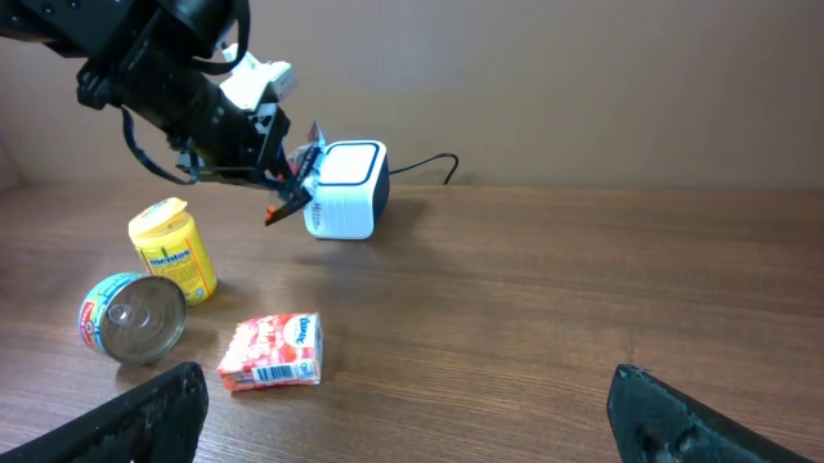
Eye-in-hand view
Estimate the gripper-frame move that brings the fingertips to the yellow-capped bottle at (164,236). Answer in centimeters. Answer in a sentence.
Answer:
Measured from the fingertips in gripper coordinates, the yellow-capped bottle at (164,236) lies 22.6 centimeters to the left, 9.2 centimeters down and 27.1 centimeters forward.
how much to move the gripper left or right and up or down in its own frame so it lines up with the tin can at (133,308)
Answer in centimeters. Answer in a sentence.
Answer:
Aligning the claw with the tin can at (133,308) in the gripper frame takes 22.5 centimeters to the left and 12.7 centimeters down.
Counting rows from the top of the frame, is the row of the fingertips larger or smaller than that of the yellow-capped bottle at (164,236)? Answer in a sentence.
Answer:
The row number is larger for the fingertips.
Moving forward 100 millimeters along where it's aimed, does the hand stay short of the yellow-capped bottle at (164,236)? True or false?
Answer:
True.
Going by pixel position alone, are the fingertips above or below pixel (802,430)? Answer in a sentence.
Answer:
In the photo, the fingertips are above pixel (802,430).
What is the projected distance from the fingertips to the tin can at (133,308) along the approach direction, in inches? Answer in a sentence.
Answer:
Measured along the approach axis, the fingertips are short of the tin can at (133,308) by 8.2 inches.
